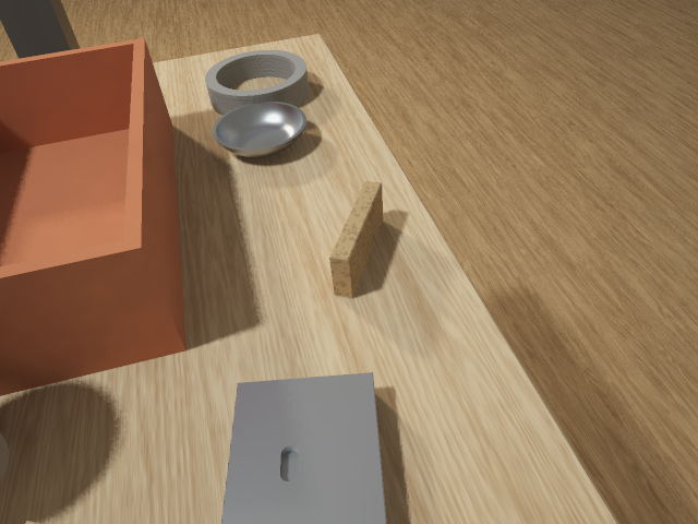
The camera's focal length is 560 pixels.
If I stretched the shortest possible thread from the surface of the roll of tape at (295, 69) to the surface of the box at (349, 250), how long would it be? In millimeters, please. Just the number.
175
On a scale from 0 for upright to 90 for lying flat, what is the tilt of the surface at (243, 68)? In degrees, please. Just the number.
0
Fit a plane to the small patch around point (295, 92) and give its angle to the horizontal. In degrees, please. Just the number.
90
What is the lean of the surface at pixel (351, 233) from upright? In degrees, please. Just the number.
89
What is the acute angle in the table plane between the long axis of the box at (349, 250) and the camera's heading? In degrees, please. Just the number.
21
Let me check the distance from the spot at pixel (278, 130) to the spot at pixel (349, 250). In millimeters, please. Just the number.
205
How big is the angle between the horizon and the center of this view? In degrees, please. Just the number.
43
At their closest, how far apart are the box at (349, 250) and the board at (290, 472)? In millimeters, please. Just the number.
68
